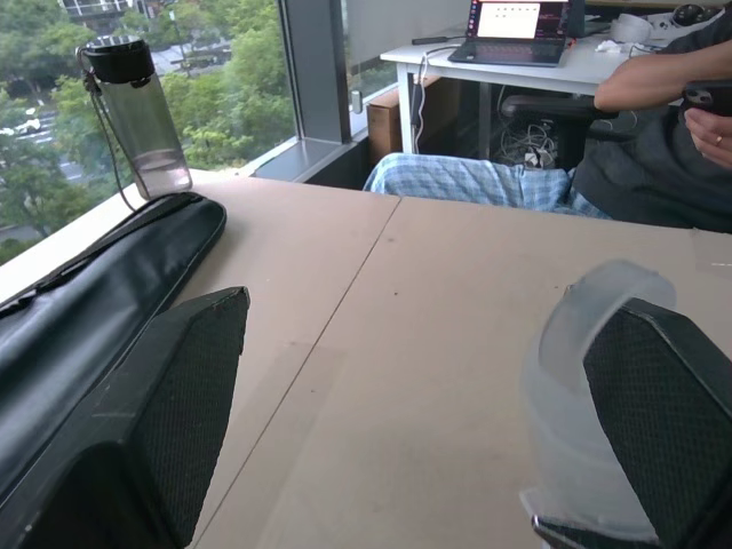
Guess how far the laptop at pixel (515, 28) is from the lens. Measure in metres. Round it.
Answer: 1.41m
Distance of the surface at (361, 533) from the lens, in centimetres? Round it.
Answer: 26cm
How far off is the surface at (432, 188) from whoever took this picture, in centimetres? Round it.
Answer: 100cm
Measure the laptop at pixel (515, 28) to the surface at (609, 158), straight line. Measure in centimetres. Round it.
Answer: 79cm
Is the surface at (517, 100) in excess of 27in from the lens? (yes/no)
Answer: Yes
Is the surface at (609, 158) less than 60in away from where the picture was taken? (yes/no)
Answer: Yes
